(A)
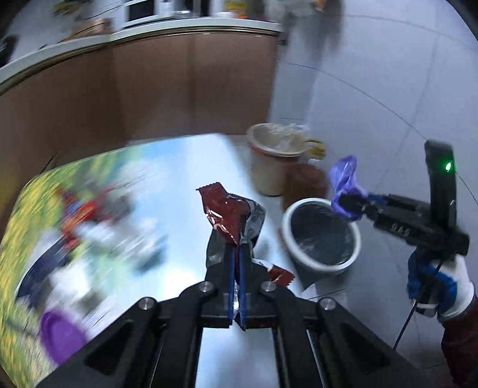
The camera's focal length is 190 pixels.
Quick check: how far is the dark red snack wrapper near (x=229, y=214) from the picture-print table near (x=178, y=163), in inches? ~9.9 inches
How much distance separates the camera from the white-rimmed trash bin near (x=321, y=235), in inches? Estimated at 25.0 inches.
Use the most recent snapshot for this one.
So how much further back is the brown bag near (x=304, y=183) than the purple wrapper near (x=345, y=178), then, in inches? 20.0 inches behind.
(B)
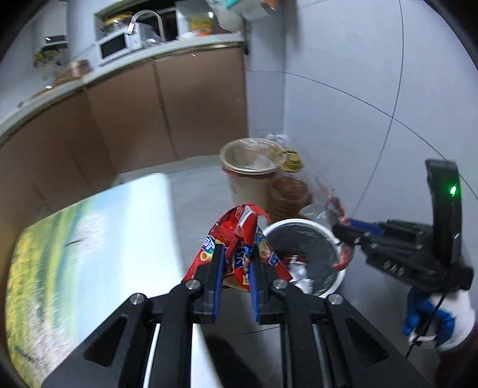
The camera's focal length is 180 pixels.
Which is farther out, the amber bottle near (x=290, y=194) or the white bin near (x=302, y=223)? The farther one is the amber bottle.
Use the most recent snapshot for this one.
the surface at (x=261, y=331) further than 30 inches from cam No
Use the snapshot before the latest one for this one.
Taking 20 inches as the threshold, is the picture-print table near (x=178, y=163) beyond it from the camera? No
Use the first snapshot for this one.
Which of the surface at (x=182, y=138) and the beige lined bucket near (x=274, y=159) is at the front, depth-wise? Pretty sure it's the surface at (x=182, y=138).
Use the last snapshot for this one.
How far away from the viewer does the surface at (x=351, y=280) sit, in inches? Its depth is about 17.8 inches.
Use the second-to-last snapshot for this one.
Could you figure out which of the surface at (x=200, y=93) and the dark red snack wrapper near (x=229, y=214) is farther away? Looks like the surface at (x=200, y=93).
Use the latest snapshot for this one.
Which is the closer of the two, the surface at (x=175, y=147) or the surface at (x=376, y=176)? the surface at (x=376, y=176)
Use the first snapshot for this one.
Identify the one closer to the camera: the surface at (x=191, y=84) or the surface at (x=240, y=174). Closer: the surface at (x=240, y=174)
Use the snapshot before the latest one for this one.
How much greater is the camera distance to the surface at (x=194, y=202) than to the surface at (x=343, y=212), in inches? Estimated 3.5 inches.
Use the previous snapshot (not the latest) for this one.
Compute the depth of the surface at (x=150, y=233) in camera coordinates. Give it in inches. Estimated at 9.3 inches.
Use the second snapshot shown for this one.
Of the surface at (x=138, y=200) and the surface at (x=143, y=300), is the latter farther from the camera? No
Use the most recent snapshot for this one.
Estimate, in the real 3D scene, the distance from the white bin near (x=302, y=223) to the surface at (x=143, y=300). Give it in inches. About 19.4 inches apart.
